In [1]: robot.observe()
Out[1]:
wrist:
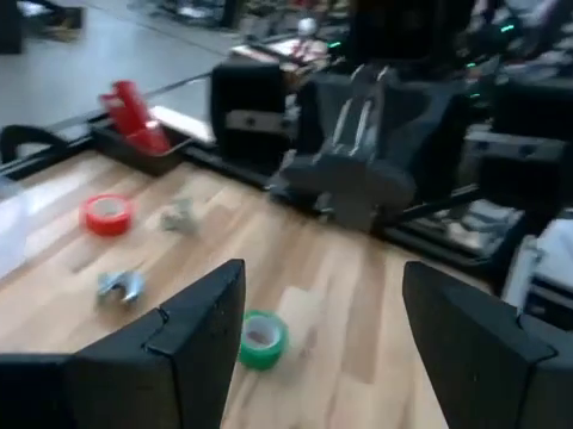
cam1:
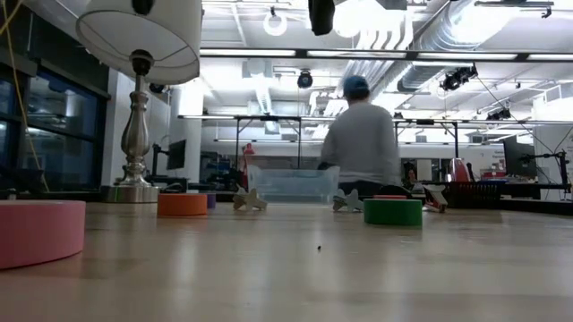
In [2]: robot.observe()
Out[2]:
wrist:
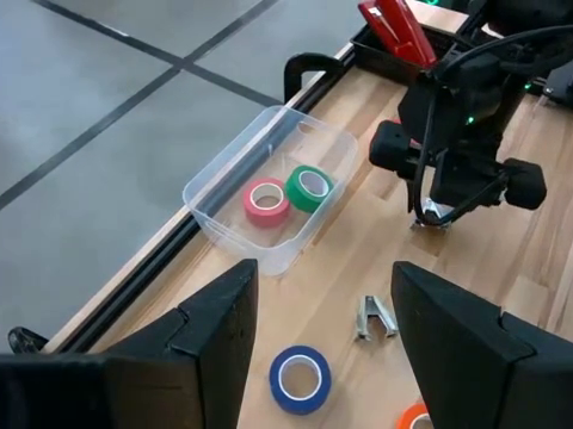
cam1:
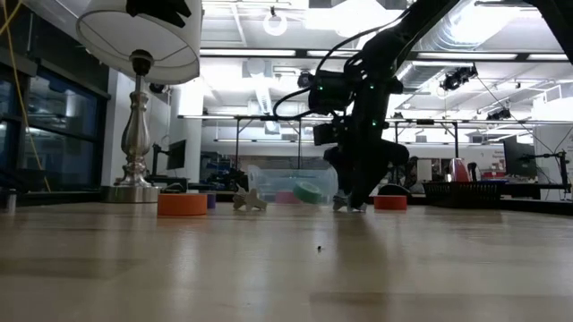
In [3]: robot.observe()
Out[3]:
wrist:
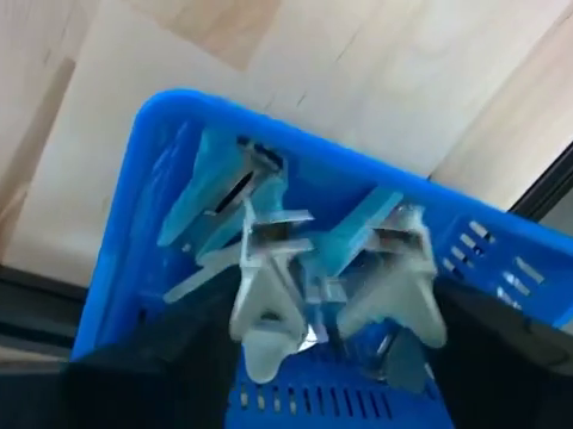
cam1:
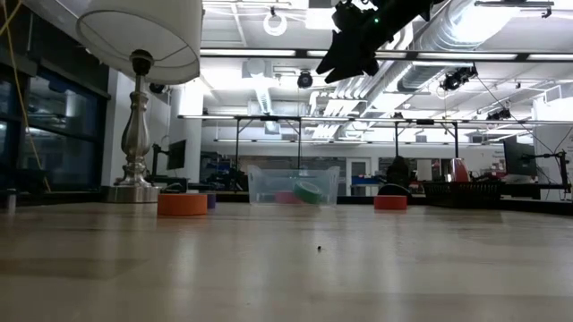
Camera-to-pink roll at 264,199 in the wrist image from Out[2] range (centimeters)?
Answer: 51.2 cm from the camera.
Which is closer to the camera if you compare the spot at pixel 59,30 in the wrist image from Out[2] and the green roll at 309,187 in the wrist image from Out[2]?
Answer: The closer one is the green roll at 309,187 in the wrist image from Out[2].
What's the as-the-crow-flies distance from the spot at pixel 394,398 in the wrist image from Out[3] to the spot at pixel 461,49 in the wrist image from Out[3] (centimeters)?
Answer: 14.8 cm
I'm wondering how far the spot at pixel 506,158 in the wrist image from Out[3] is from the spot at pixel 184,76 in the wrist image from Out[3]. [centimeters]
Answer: roughly 13.9 cm
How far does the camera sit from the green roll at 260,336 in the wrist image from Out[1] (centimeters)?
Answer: About 42.2 cm.
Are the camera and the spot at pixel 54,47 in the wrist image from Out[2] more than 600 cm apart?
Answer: No.
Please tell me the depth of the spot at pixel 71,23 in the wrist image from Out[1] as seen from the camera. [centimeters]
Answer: I'd say 416.6 cm.
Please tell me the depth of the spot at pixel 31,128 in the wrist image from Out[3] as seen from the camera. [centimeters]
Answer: Depth: 12.2 cm.
